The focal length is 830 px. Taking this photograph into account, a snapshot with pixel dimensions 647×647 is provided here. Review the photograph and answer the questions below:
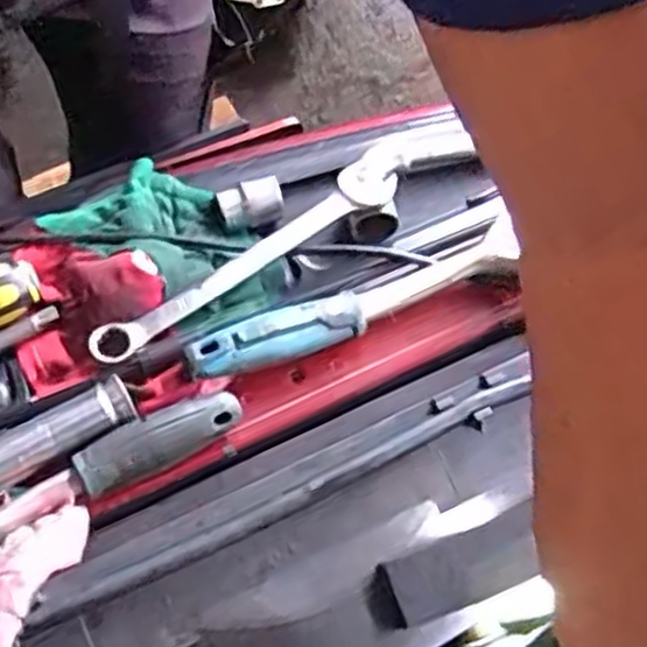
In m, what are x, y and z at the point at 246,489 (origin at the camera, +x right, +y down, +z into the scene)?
(-0.038, 0.081, 0.415)

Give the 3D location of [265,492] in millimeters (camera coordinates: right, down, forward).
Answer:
(-29, 81, 411)

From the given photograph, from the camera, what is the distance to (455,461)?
16.96 inches

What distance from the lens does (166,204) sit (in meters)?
0.512

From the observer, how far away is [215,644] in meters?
0.387

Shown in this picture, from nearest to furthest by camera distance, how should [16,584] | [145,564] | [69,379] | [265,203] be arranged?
[16,584]
[145,564]
[69,379]
[265,203]

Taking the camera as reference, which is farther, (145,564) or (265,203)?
(265,203)

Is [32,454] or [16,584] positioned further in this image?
[32,454]

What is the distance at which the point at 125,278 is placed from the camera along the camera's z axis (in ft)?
1.531

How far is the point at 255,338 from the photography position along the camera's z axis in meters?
0.446

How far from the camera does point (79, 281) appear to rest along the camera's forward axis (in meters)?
0.477

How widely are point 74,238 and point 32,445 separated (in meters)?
0.139

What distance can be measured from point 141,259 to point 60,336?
0.064 m

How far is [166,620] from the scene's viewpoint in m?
0.388

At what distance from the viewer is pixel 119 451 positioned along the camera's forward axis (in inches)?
16.41

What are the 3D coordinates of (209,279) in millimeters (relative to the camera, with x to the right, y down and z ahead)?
(-67, -26, 482)

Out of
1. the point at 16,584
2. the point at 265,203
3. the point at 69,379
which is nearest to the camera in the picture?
the point at 16,584

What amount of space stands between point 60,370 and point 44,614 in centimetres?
13.7

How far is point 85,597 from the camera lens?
38.4cm

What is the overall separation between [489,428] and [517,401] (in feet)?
0.063

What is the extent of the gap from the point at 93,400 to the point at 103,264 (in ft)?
0.292

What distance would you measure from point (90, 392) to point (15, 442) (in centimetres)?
4.4
